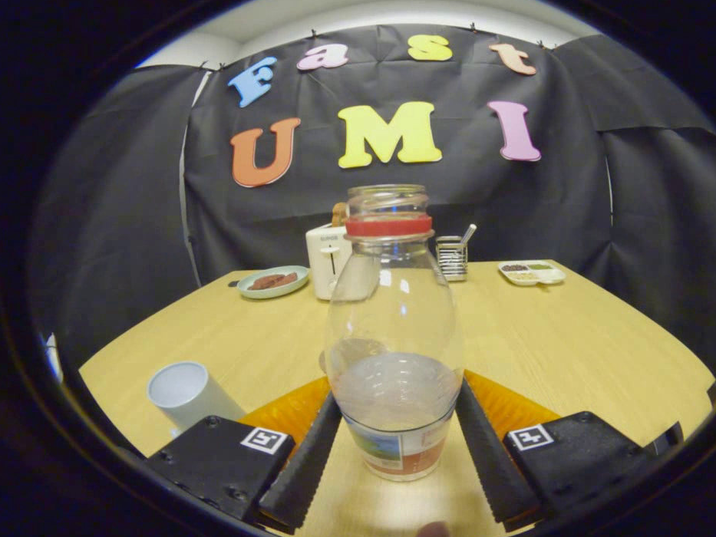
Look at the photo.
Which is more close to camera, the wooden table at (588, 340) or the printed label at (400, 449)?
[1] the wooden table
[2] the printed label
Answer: 2
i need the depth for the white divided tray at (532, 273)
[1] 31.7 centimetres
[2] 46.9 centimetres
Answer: 2
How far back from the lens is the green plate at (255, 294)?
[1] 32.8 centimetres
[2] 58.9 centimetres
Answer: 2
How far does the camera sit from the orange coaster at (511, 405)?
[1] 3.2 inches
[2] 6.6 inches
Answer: 1
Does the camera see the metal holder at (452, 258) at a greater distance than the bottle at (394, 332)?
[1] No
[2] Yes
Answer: 2
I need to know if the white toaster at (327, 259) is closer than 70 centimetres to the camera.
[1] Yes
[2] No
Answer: 1
